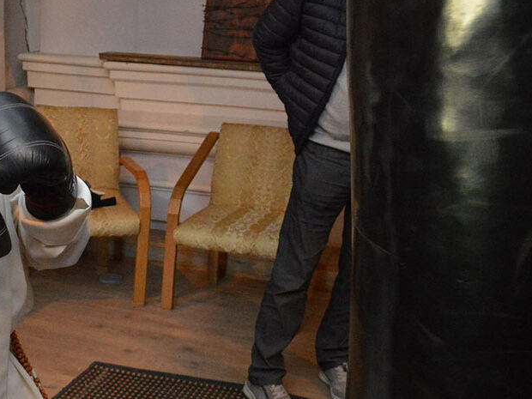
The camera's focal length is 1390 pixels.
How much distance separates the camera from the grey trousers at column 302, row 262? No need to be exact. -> 441 centimetres.
